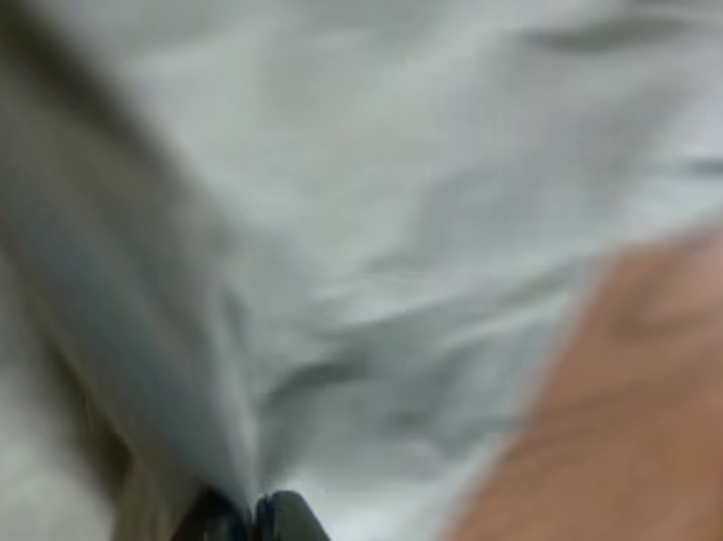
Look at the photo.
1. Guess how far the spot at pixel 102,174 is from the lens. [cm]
Close to 23 cm.
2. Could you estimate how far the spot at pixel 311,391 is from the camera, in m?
Roughly 0.29 m.
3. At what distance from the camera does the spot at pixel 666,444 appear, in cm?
I'd estimate 39 cm.
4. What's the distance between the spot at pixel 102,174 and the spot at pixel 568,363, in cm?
That's roughly 21 cm.
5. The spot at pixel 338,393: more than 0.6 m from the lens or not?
nope
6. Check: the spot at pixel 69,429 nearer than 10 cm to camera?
nope
